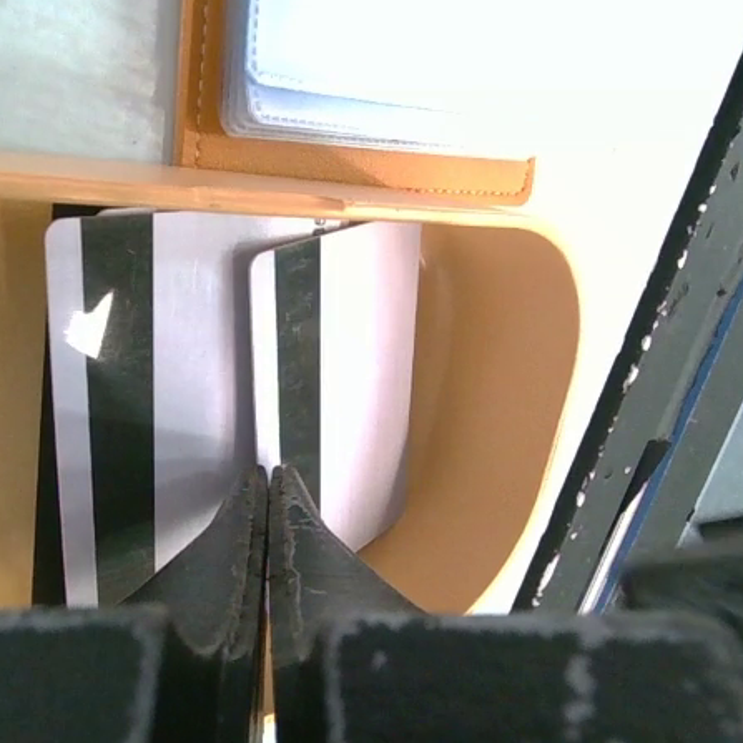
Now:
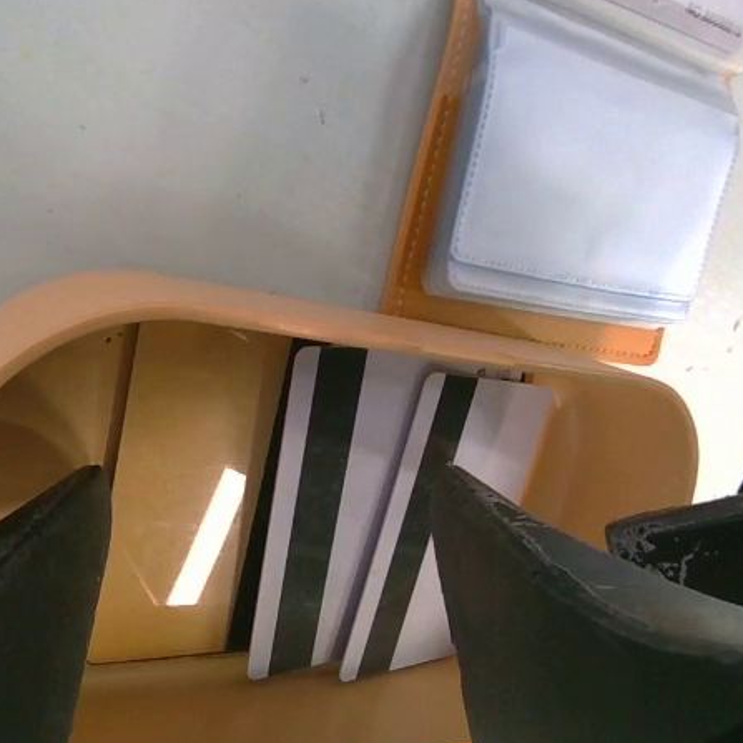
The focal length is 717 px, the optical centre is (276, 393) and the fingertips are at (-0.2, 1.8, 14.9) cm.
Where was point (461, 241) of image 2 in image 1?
[260, 55]
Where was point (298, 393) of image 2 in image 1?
[59, 284]
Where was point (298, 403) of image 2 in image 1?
[62, 298]
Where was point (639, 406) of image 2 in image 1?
[516, 255]
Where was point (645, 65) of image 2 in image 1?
out of view
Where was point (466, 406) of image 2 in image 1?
[314, 276]
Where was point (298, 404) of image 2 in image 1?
[63, 300]
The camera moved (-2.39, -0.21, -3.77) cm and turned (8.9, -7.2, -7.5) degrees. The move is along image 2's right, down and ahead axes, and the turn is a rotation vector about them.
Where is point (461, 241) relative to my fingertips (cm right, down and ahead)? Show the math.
In image 1: (260, 55)
Lens distortion: small
Without the rotation = (260, 55) rotated by (-8.9, 7.2, 7.5) degrees = (384, 187)
Disparity in x = 384 − 461 = -77 px
Pixels from centre = 384 − 276 = 108 px
Depth = (focal length × move right − pixels from centre × move ahead) ÷ disparity = (717 × (-2.39) − 108 × (-3.77)) ÷ (-77) = (-1713.63 − (-407.16)) ÷ (-77) = -1306.47 ÷ (-77) = 17.0 cm
Right of the camera = (x − centre x) × depth ÷ focal length = (461 − 276) × 17.0 ÷ 717 = 4.4 cm
Down from the camera = (y − centre y) × depth ÷ focal length = (241 − 393) × 17.0 ÷ 717 = -3.6 cm
From the fingertips = (right, down, depth) − fingertips = (4.4, -3.6, 17.0) − (-0.2, 1.8, 14.9) = (4.6, -5.4, 2.1) cm
Is that point where the fingertips would close? no
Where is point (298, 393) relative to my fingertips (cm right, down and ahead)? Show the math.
In image 1: (59, 284)
Lens distortion: small
Without the rotation = (59, 284) rotated by (-8.9, 7.2, 7.5) degrees = (165, 377)
Disparity in x = 165 − 298 = -133 px
Pixels from centre = 165 − 276 = -111 px
Depth = (focal length × move right − pixels from centre × move ahead) ÷ disparity = (717 × (-2.39) − (-111) × (-3.77)) ÷ (-133) = (-1713.63 − 418.47) ÷ (-133) = -2132.1 ÷ (-133) = 16.0 cm
Right of the camera = (x − centre x) × depth ÷ focal length = (298 − 276) × 16.0 ÷ 717 = 0.5 cm
Down from the camera = (y − centre y) × depth ÷ focal length = (393 − 393) × 16.0 ÷ 717 = 0.0 cm
From the fingertips = (right, down, depth) − fingertips = (0.5, 0.0, 16.0) − (-0.2, 1.8, 14.9) = (0.7, -1.8, 1.1) cm
Is that point where the fingertips would close? no
